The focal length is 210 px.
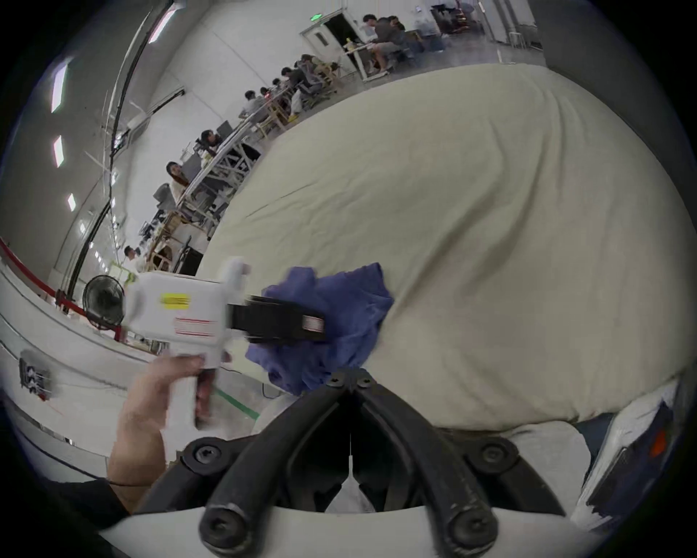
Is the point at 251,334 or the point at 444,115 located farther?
the point at 444,115

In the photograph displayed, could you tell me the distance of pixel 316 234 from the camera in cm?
46.9

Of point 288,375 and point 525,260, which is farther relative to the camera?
point 288,375

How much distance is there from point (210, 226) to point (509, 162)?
3.461 meters

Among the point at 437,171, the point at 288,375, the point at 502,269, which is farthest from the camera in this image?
the point at 437,171

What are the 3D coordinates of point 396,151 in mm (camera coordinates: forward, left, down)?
(461, -124, -332)

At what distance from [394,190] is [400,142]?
201 millimetres

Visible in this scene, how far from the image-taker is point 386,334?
0.289m

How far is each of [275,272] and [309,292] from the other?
8.66 inches

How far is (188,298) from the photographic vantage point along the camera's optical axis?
0.502ft

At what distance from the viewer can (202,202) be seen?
210.7 centimetres

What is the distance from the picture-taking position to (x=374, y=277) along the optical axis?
0.330 metres

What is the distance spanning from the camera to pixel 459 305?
252mm

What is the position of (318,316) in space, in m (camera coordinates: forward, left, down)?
(0.285, 0.042, 0.052)

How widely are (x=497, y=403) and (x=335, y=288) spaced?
0.283 m

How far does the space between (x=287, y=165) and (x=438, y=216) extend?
752mm

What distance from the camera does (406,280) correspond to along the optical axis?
0.308 m

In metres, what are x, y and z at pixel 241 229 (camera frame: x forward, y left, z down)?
(0.741, 0.430, -0.200)

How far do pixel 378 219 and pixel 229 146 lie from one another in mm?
1286

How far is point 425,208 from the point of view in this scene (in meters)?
0.347

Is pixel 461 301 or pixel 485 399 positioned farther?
pixel 461 301

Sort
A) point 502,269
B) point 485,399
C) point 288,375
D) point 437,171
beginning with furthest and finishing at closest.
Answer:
1. point 437,171
2. point 288,375
3. point 502,269
4. point 485,399

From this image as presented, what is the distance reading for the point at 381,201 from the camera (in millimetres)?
410
